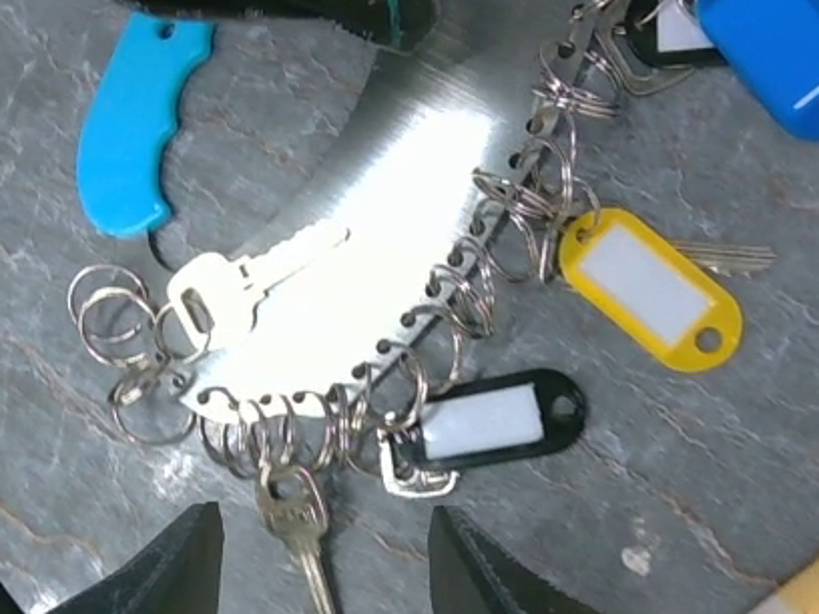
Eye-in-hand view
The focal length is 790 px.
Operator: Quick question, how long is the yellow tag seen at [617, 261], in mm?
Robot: I'd say 49 mm.
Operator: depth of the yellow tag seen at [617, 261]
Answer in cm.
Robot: That's 19.0 cm.
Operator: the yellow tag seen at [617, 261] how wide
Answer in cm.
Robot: It measures about 2.2 cm.
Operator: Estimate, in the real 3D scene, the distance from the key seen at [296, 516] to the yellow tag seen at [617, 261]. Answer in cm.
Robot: About 10.7 cm.
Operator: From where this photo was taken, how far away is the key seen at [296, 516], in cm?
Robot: It's roughly 21.9 cm from the lens.
